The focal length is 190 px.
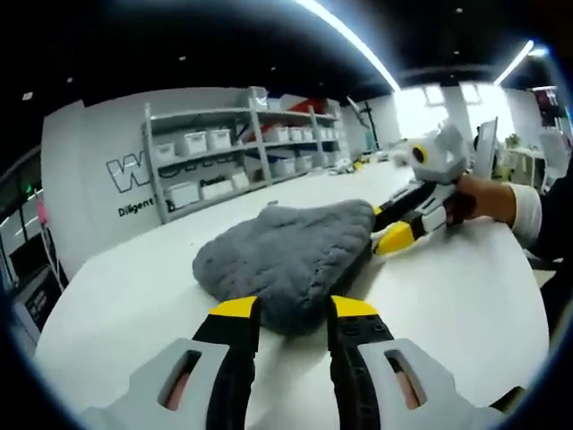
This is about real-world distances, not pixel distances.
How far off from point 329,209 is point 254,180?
3.112 metres

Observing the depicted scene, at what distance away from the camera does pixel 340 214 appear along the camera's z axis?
20.0 centimetres

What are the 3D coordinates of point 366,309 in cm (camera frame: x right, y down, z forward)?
(4.2, 5.2, 9.0)

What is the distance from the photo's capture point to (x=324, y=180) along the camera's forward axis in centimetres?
103.6

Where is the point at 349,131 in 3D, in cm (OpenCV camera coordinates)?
(187.0, -262.8, 536.7)

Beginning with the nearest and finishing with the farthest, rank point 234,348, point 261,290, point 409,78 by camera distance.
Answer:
point 234,348, point 261,290, point 409,78

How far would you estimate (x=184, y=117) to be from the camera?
1.873 metres

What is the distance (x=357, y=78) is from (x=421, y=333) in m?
5.273

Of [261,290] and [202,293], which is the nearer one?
[261,290]

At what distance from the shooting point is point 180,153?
1.993 metres

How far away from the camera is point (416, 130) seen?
4.361 metres

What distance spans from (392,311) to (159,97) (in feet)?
10.770

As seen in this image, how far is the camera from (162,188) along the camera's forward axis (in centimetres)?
216.0

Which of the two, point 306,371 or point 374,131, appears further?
point 374,131

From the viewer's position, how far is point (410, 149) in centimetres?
20.7

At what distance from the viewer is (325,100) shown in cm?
464.2

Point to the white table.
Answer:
(466, 296)

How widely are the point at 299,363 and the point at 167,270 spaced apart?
1.012 ft
